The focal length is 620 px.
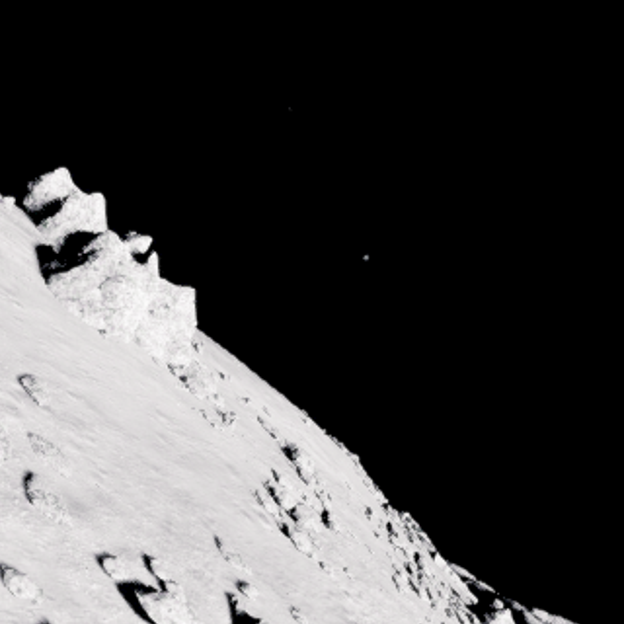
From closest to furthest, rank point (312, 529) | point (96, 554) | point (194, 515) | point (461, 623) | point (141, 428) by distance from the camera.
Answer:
point (96, 554) < point (194, 515) < point (141, 428) < point (312, 529) < point (461, 623)

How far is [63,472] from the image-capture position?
11.6 metres

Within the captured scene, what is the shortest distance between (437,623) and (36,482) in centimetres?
2177

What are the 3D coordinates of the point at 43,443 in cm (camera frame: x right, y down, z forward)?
(-529, 264, 1187)

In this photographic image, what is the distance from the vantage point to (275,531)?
60.2 feet

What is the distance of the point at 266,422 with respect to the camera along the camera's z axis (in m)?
28.4

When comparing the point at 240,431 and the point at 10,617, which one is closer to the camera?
the point at 10,617

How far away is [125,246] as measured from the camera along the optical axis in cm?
2608

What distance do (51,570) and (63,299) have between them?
12767 millimetres

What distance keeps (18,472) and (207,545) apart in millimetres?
5099

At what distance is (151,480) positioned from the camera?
1452 centimetres

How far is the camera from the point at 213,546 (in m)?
14.2

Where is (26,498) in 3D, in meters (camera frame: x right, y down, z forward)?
(-4.90, 3.22, 10.23)

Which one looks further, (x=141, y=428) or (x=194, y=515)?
(x=141, y=428)

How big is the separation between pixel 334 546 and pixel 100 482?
1173 cm

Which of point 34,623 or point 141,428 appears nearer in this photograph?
point 34,623

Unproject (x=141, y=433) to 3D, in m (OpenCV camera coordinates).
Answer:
(-4.63, 3.36, 16.40)

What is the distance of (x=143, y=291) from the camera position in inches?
861

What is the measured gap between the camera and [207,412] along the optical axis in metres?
22.8

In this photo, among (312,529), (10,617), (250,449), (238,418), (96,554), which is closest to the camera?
(10,617)

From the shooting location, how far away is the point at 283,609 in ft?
47.1

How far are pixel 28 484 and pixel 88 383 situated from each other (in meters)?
6.18

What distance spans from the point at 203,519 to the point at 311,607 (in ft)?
12.4
